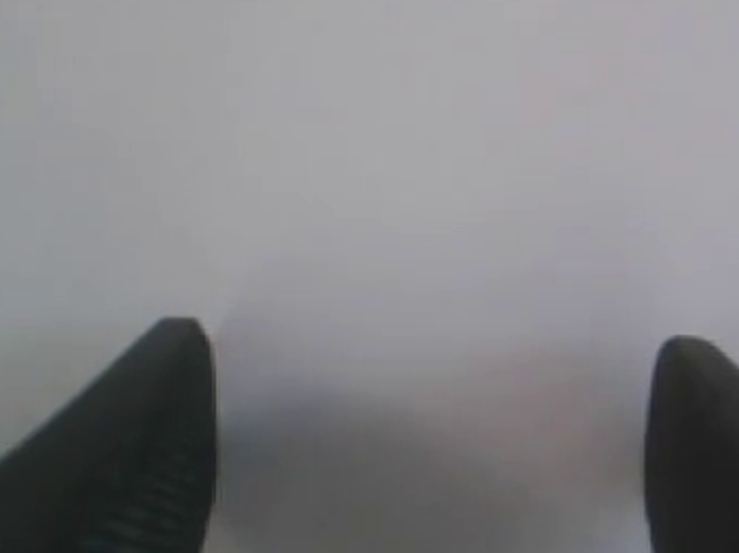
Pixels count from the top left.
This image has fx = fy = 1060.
The z-distance from the camera to pixel (478,297) is 13 centimeters.
From the lens, pixel (288,182) is about 13 centimeters away.
The real-world distance between pixel (567,11) and pixel (273,199) is approximately 4 centimeters.
Pixel (567,11) lies at roughly 13 centimeters from the camera.
